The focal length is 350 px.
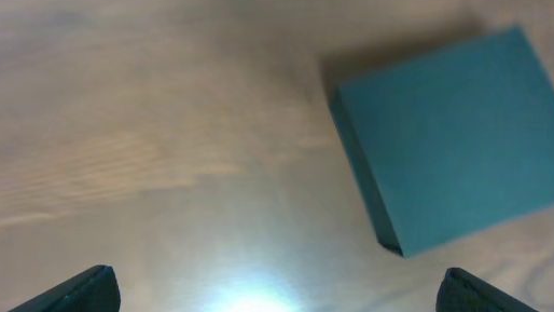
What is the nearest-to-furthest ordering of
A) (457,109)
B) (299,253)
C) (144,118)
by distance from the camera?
(457,109), (299,253), (144,118)

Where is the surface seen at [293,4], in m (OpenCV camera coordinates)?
(0.022, -0.201, 0.468)

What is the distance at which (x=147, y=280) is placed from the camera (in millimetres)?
419

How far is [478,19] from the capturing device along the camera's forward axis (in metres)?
0.458

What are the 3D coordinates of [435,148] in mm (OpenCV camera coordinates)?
(156, -7, 344)

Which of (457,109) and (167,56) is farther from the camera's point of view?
(167,56)

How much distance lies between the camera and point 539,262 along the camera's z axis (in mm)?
411

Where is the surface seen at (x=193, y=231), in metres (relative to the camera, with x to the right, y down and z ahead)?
(-0.102, 0.092, 0.427)

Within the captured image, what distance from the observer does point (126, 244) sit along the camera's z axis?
426mm

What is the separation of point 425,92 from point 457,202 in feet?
0.371

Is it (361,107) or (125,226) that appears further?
(125,226)

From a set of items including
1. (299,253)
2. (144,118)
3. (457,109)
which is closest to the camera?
(457,109)

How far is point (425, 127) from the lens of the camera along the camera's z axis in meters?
0.348

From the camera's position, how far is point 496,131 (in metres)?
0.344

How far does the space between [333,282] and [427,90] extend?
0.787 ft

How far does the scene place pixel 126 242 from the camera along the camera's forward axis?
427mm

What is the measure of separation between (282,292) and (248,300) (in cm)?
4.2

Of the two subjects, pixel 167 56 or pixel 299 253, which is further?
pixel 167 56

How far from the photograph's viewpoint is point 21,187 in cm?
44.0

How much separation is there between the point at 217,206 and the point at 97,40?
10.88 inches

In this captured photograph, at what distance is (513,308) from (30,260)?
0.512 m

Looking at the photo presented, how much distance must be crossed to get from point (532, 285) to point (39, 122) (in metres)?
0.645

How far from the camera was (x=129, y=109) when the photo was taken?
452 mm
